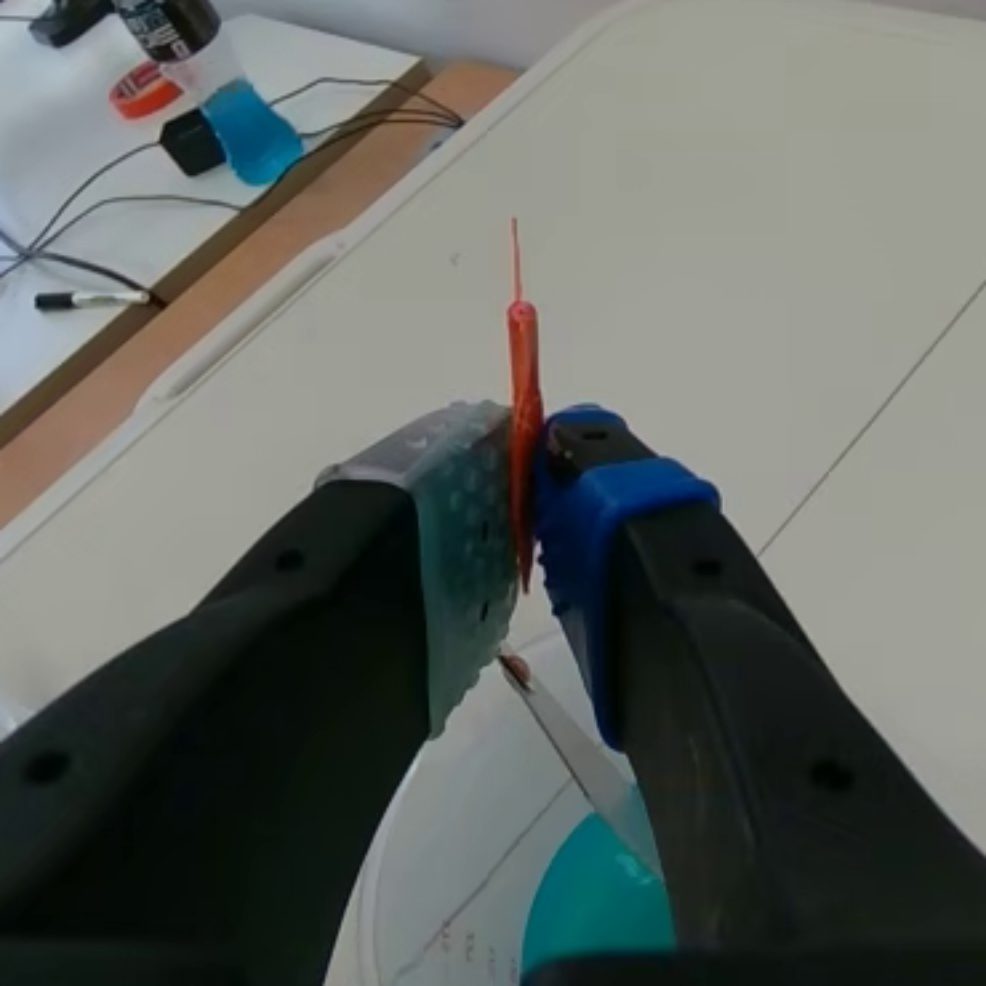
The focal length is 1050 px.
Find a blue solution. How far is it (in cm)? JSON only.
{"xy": [251, 129], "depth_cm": 93.8}
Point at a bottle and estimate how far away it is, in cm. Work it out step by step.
Position in the image: (169, 14)
Opposite edges: (170, 77), (228, 38)
Size in pixels = √((228 - 170)² + (77 - 38)²) = 70 px
Physical size ≈ 6.0 cm
Distance = focal length · physical size / size in pixels = 1050 · 6.0 / 70 = 90.0 cm
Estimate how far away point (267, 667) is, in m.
0.078
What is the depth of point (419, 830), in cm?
28.0
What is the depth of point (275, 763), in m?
0.079
